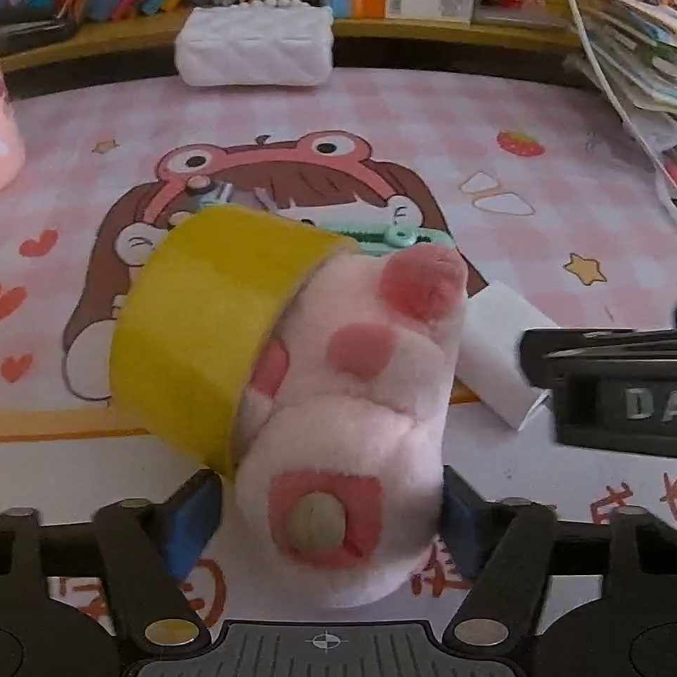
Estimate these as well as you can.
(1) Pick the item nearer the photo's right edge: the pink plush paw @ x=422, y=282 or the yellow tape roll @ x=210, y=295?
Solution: The pink plush paw
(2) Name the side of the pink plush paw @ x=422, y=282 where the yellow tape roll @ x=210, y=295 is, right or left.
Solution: Left
